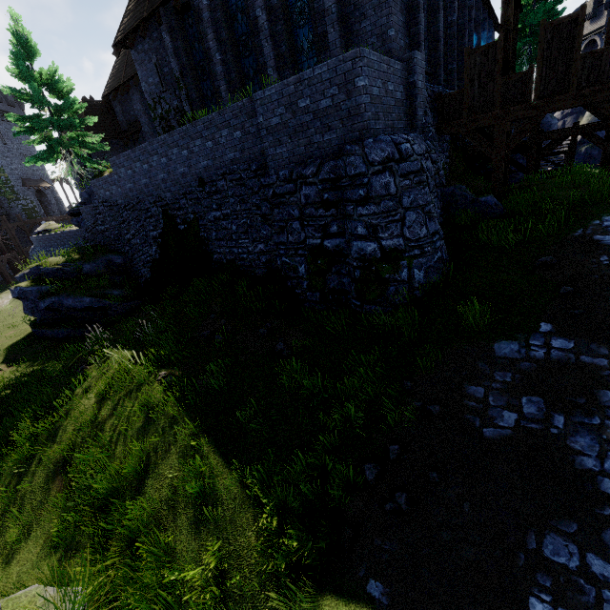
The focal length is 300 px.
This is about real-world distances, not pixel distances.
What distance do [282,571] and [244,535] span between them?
792 millimetres

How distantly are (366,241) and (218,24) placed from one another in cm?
1320

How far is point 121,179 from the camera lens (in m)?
15.1

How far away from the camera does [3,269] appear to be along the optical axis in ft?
102

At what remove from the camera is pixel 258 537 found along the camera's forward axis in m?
4.73

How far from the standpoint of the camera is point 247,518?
5160 millimetres

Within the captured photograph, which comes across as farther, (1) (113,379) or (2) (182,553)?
(1) (113,379)

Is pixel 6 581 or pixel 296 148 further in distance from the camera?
pixel 296 148

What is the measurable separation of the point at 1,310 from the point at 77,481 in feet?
88.8

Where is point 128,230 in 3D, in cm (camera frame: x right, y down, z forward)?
(-950, -402, 1639)

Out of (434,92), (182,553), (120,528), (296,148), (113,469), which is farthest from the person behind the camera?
(434,92)

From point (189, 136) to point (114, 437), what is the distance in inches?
404

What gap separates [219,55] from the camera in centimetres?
1386

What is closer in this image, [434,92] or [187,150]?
[187,150]

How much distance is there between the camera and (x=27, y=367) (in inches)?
537

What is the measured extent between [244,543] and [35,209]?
57.2m

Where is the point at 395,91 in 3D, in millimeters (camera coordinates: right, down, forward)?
(2593, -6161, 8781)

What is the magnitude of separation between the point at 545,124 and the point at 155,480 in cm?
3521

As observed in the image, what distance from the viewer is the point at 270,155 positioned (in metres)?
9.60

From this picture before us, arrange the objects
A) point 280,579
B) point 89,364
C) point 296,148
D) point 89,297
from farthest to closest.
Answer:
point 89,297 > point 89,364 > point 296,148 > point 280,579

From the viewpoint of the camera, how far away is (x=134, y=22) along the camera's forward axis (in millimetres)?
15797

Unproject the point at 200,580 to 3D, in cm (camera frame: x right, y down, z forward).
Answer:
(-153, 404, 446)

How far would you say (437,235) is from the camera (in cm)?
786
